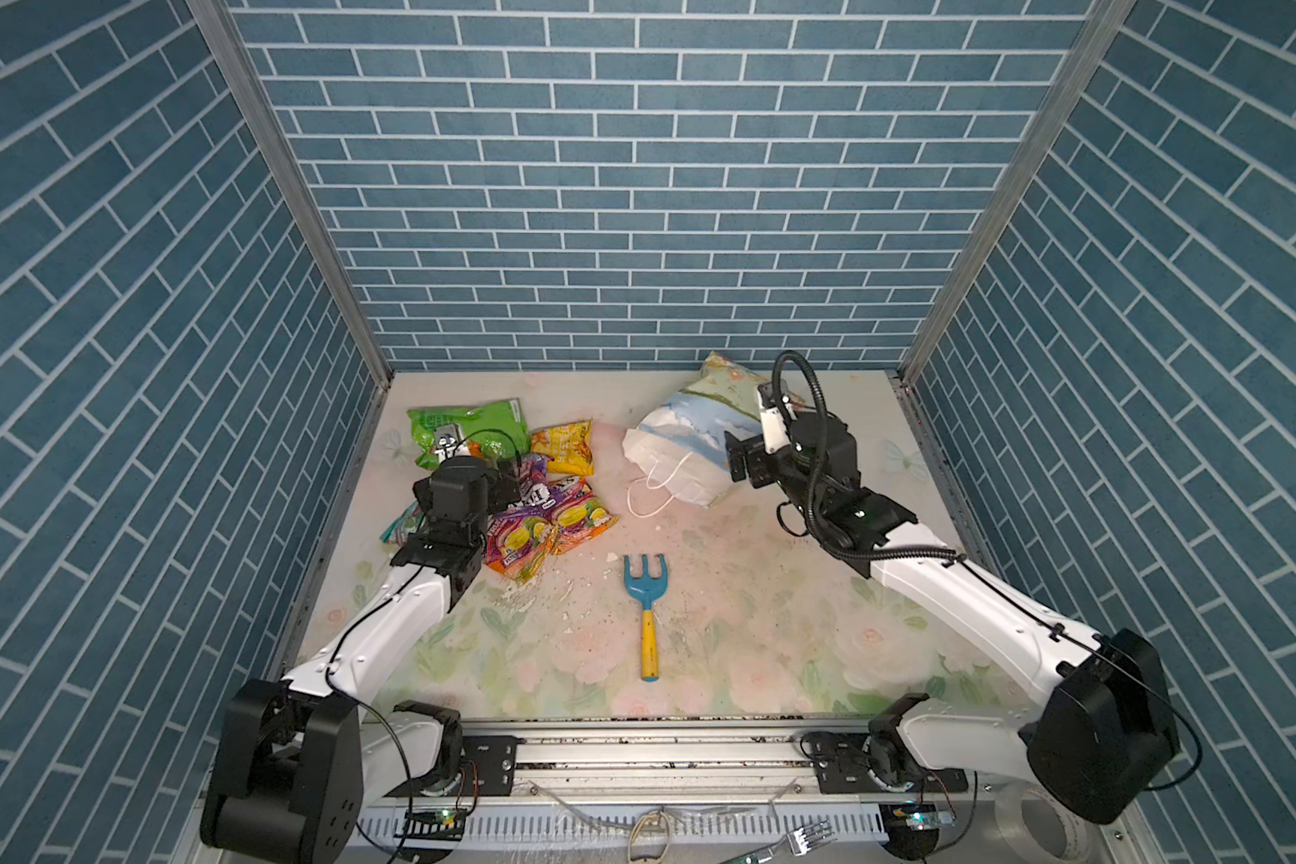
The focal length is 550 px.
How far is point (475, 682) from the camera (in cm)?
82.7
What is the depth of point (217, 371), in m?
0.78
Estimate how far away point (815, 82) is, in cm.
82.9
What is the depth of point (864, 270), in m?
1.08
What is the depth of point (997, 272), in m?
1.01
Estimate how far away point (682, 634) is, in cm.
87.3
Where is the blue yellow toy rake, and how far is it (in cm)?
(647, 589), 89.8 cm
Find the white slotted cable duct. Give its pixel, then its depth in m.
(555, 824), 0.714 m
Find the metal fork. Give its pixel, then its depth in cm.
(808, 838), 68.9 cm
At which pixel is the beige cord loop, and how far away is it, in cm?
(656, 859), 66.8 cm
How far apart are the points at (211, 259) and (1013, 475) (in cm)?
129.5
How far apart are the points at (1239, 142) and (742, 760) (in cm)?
93.9
